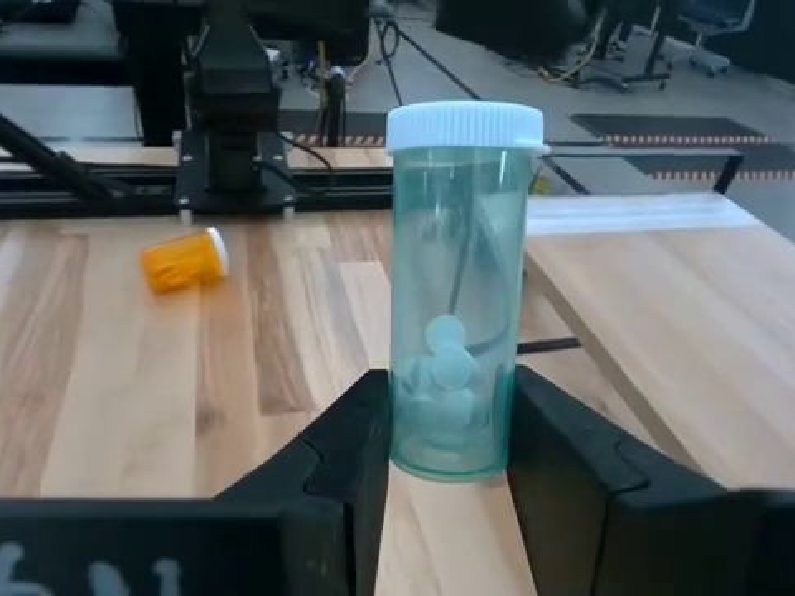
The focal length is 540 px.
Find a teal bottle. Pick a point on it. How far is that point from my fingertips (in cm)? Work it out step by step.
Where the fingertips would meet: pixel (441, 392), depth ≈ 10.9 cm
Teal bottle: pixel (461, 298), depth ≈ 9.3 cm
Ahead = object depth - fingertip depth = 9.3 - 10.9 = -1.6 cm
Right of the fingertips ≈ 0.2 cm
Down from the fingertips ≈ -1.9 cm
Distance = √(ahead² + right² + down²) = √((-1.6)² + 0.2² + (-1.9)²) = 2.5 cm
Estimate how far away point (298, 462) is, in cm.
6.8
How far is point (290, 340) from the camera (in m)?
0.44
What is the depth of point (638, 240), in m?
0.33
